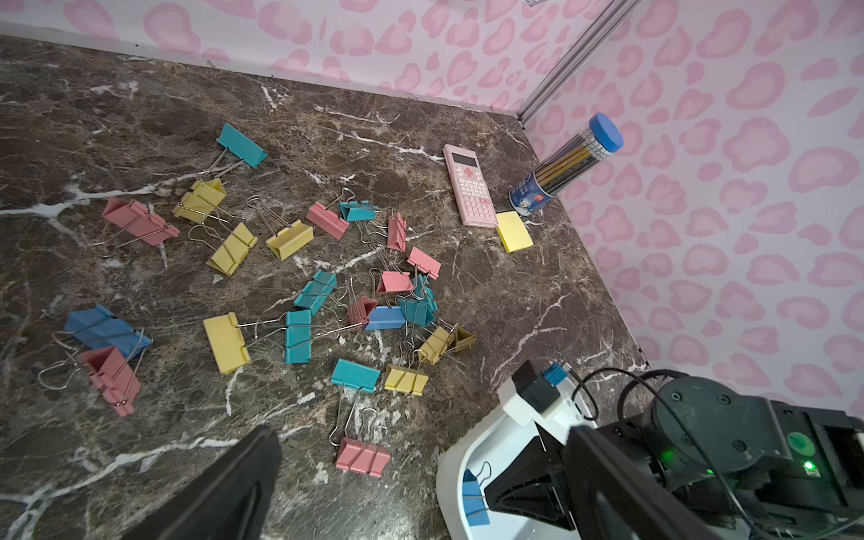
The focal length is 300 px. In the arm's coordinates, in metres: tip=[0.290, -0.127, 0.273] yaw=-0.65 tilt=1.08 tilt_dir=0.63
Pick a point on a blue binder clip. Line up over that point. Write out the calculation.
Blue binder clip: pixel (97, 329)
Going straight down, the gripper lands at: (295, 456)
Gap right in the picture ≈ -0.173 m
Gap up in the picture ≈ 0.082 m
Picture right, in the arm's axes = (cos(yaw), sin(yaw)) = (cos(-0.65), sin(-0.65)) = (0.796, -0.605)
Picture up, in the arm's axes = (-sin(yaw), cos(yaw)) = (0.605, 0.796)
Move = gap right × picture right + gap up × picture up = -0.173 × (0.796, -0.605) + 0.082 × (0.605, 0.796) = (-0.088, 0.170) m
New position = tip + move = (0.290, -0.127) + (-0.088, 0.170) = (0.202, 0.043) m
Distance to move = √((-0.088)² + 0.170²) = 0.191 m
Lined up to begin with (within 0.02 m)? 0.191 ≥ 0.02, so no
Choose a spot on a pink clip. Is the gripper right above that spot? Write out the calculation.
Pink clip: pixel (322, 216)
Going straight down, the gripper lands at: (295, 456)
Gap right in the picture ≈ -0.022 m (as if seen from straight overhead; perspective puts the point's pixel right of the landing spot)
Gap up in the picture ≈ 0.250 m
Picture right, in the arm's axes = (cos(yaw), sin(yaw)) = (cos(-0.65), sin(-0.65)) = (0.796, -0.605)
Picture up, in the arm's axes = (-sin(yaw), cos(yaw)) = (0.605, 0.796)
Move = gap right × picture right + gap up × picture up = -0.022 × (0.796, -0.605) + 0.250 × (0.605, 0.796) = (0.134, 0.212) m
New position = tip + move = (0.290, -0.127) + (0.134, 0.212) = (0.424, 0.085) m
Distance to move = √(0.134² + 0.212²) = 0.251 m
Lined up (within 0.02 m)? 0.251 ≥ 0.02, so no
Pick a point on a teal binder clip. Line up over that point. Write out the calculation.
Teal binder clip: pixel (232, 139)
Going straight down, the gripper lands at: (295, 456)
Gap right in the picture ≈ -0.142 m
Gap up in the picture ≈ 0.315 m
Picture right, in the arm's axes = (cos(yaw), sin(yaw)) = (cos(-0.65), sin(-0.65)) = (0.796, -0.605)
Picture up, in the arm's axes = (-sin(yaw), cos(yaw)) = (0.605, 0.796)
Move = gap right × picture right + gap up × picture up = -0.142 × (0.796, -0.605) + 0.315 × (0.605, 0.796) = (0.078, 0.337) m
New position = tip + move = (0.290, -0.127) + (0.078, 0.337) = (0.368, 0.210) m
Distance to move = √(0.078² + 0.337²) = 0.346 m
Lined up to begin with (within 0.02 m)? 0.346 ≥ 0.02, so no
